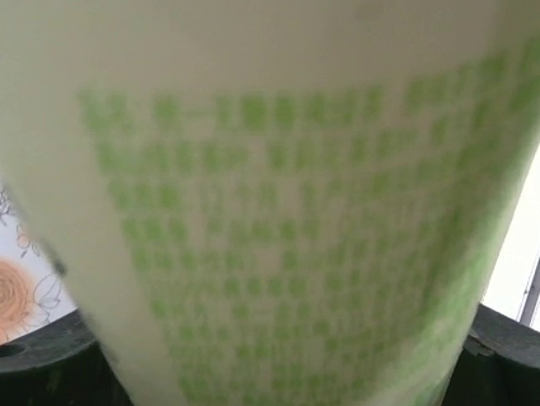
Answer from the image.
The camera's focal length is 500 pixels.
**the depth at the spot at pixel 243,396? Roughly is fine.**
The camera is 0.06 m from the spot at pixel 243,396.

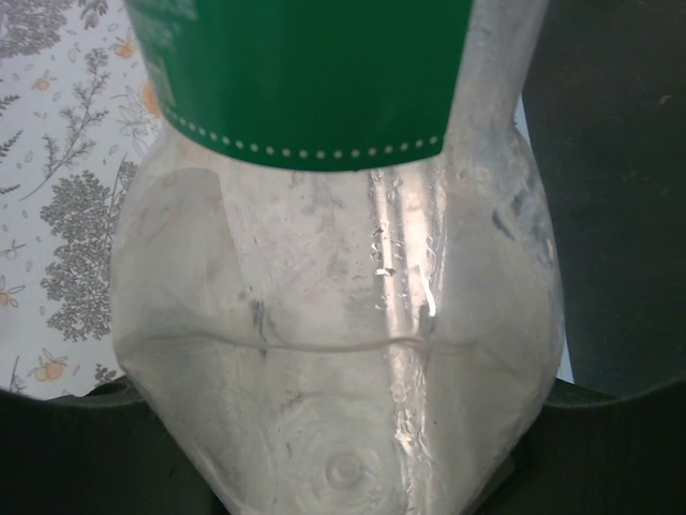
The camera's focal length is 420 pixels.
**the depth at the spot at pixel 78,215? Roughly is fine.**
The camera is 0.30 m from the spot at pixel 78,215.

